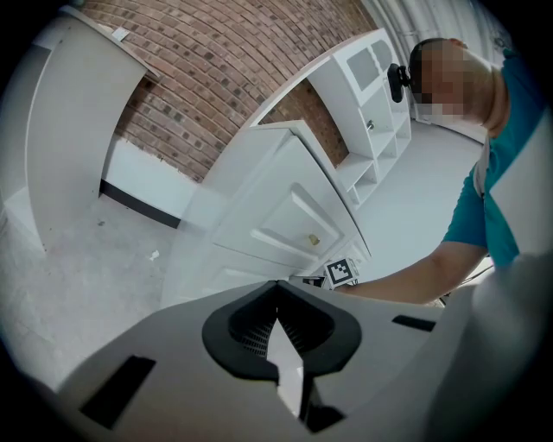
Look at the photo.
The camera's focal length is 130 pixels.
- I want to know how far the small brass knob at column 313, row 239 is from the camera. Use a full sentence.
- The camera is separated from the small brass knob at column 313, row 239 by 293 mm.
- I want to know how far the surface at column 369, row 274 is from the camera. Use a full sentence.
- The camera is separated from the surface at column 369, row 274 by 934 mm.
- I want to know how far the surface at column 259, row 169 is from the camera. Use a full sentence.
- The camera is separated from the surface at column 259, row 169 by 176 mm.
